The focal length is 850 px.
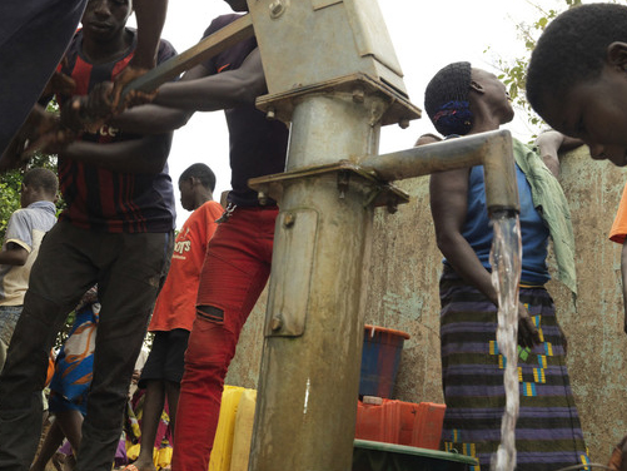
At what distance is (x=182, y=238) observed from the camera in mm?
5788

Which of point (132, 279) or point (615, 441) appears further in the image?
point (615, 441)

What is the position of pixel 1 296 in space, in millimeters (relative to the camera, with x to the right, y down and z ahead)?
(-2160, 420, 5853)

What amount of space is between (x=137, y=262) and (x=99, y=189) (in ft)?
1.05

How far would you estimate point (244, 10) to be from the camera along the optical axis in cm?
364

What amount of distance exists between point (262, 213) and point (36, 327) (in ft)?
3.19

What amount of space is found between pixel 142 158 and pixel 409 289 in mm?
2408

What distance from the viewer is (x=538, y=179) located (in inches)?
142

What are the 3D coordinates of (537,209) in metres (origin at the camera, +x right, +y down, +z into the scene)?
(0.94, -0.11, 3.57)

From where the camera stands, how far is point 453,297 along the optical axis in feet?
11.3

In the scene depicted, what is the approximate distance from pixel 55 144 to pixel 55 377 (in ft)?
7.15

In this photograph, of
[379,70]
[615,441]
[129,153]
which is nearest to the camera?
[379,70]

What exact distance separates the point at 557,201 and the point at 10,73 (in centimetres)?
227

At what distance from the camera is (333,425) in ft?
6.33

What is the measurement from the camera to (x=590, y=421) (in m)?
4.26

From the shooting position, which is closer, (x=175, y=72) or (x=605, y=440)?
(x=175, y=72)

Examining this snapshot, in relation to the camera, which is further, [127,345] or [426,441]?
[426,441]

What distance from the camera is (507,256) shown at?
74.7 inches

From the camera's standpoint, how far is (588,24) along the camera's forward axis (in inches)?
66.7

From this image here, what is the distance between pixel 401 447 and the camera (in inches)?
109

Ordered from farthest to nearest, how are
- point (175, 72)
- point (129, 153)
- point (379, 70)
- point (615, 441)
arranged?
point (615, 441)
point (129, 153)
point (175, 72)
point (379, 70)

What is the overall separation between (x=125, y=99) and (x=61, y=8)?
35 centimetres

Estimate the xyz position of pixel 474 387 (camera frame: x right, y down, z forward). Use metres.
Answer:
(0.62, 0.58, 3.25)
